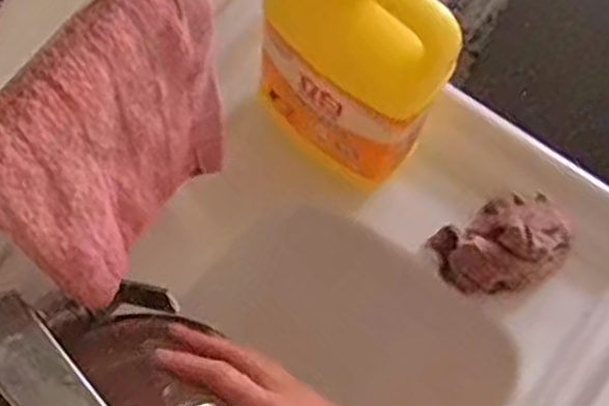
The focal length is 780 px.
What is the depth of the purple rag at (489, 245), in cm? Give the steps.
Opposite edges: (444, 281), (561, 214)
Physical size: about 11.6 cm
Size in the image = sqrt((561 - 444)^2 + (281 - 214)^2) = 135 px
Distance from the camera = focal length * physical size / size in the image = 780 * 11.6 / 135 = 67.0 cm
